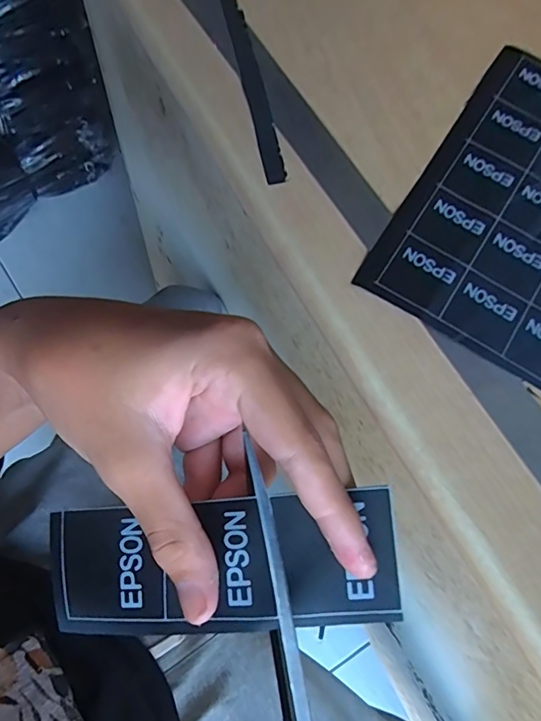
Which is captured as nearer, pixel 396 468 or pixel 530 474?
pixel 530 474

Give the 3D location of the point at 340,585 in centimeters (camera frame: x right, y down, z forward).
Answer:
(2.3, 7.5, 15.5)

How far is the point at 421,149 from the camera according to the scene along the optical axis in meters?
0.344

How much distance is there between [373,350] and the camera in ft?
0.941

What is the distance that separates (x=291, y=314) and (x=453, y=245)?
5.56 inches

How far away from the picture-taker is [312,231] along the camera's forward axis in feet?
1.021

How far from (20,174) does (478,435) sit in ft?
3.675

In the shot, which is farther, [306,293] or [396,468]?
[396,468]

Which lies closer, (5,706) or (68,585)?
(68,585)

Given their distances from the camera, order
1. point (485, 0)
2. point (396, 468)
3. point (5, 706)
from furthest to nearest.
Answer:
point (485, 0)
point (396, 468)
point (5, 706)

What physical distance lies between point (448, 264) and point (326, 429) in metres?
0.180

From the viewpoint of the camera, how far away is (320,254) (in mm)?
305

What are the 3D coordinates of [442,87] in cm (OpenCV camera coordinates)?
(10.8, -16.6, 36.4)

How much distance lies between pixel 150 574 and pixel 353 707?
1.328 feet

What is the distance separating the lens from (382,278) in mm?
301

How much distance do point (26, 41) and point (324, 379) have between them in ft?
2.806

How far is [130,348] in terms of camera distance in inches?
6.37

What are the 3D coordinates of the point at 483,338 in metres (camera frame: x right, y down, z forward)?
(0.118, -0.007, 0.292)

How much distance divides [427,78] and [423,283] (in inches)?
5.82

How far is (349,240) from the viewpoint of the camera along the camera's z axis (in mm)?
312

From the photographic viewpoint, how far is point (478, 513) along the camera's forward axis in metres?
0.249

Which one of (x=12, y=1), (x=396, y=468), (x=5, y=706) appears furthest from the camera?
(x=12, y=1)

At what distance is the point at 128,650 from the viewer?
0.331m
